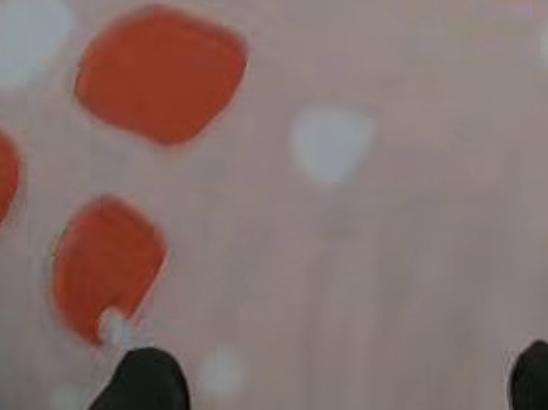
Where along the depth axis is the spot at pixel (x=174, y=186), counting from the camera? approximately 22.1 cm
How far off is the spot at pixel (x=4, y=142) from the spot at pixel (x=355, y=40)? approximately 12.1 cm
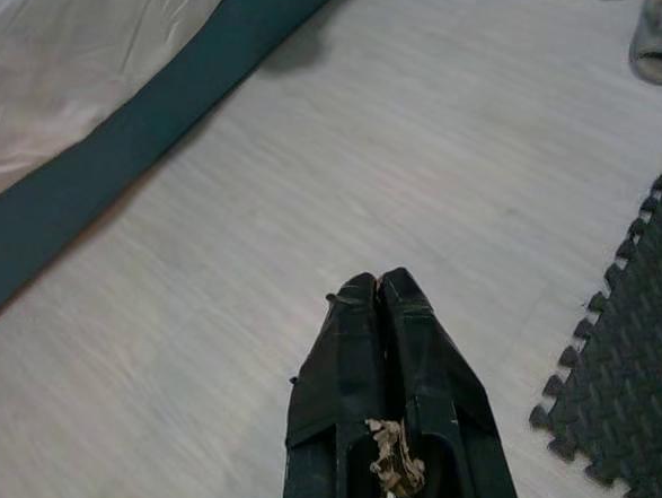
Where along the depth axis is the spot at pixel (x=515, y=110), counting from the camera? approximately 86.2 cm
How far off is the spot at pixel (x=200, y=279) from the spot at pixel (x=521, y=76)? approximately 72.2 cm
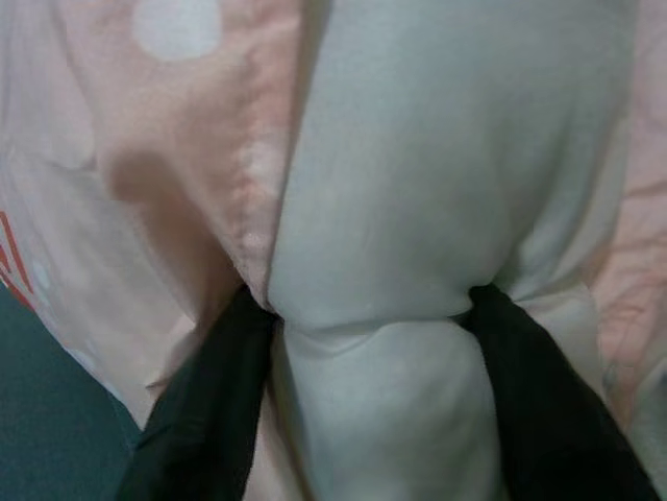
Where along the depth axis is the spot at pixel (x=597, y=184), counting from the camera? approximately 8.5 cm
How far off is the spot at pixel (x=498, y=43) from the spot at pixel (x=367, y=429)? approximately 6.4 cm
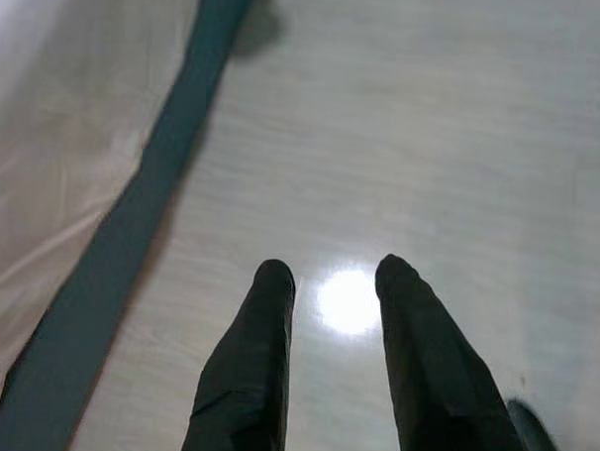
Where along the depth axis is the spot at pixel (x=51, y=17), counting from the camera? approximately 43.4 cm
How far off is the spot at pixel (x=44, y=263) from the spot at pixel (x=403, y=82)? approximately 70.5 cm
